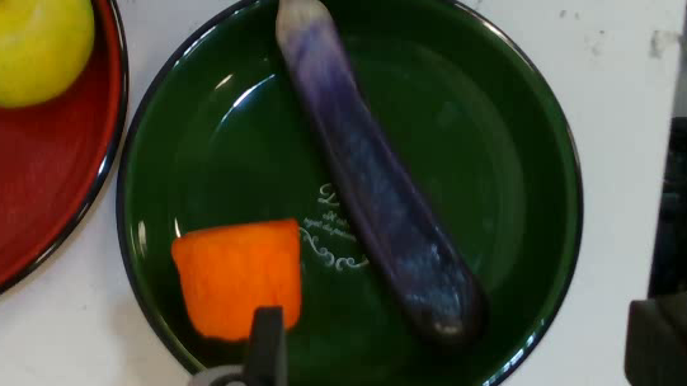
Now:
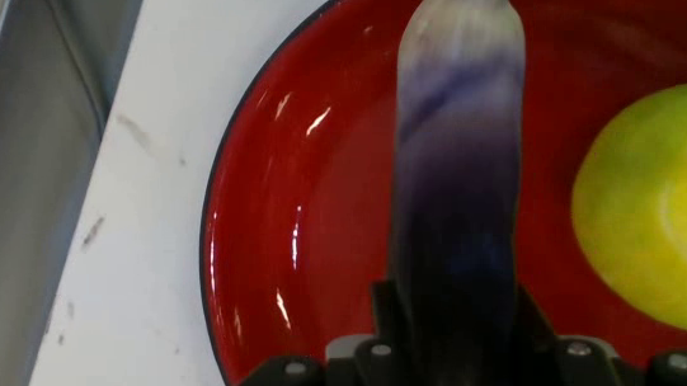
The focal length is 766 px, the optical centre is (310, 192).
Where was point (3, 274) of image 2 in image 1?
out of view
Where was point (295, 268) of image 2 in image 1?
out of view
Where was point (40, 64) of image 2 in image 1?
out of view
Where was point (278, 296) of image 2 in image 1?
out of view
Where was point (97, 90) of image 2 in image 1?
out of view
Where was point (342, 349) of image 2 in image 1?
out of view
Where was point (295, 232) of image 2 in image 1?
out of view
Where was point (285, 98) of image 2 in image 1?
out of view
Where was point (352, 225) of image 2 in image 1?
out of view
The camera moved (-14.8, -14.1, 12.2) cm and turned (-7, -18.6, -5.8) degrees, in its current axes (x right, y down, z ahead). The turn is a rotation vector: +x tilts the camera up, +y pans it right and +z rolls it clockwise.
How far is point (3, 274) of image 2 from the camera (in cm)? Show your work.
Same point in image 1: out of view, so can't triangulate
Depth by eye ~ 60.2 cm
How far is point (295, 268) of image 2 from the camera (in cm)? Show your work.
Same point in image 1: out of view, so can't triangulate
Depth by eye ~ 34.6 cm
